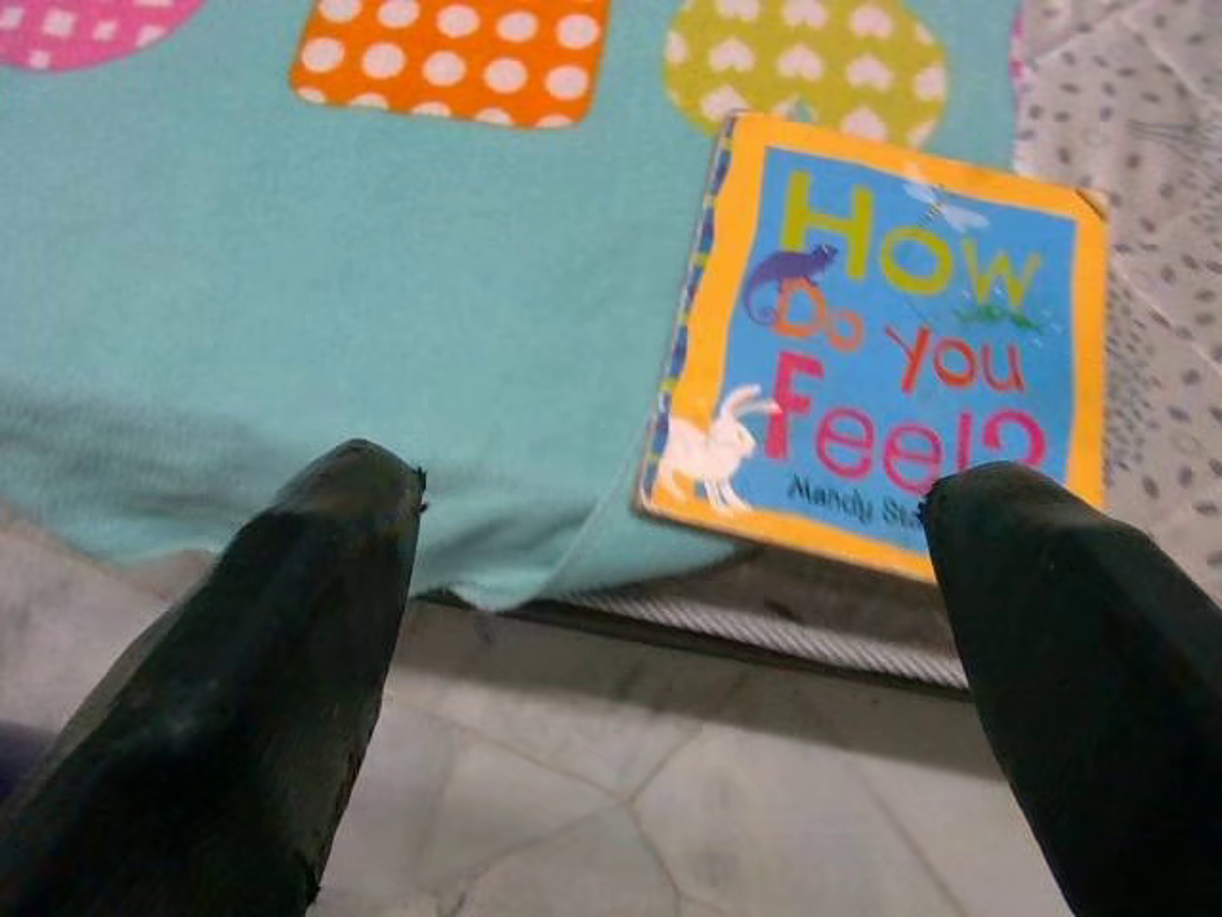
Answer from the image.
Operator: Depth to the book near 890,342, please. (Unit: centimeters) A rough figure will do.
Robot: 26 centimeters
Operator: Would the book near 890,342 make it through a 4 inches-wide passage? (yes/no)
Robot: no
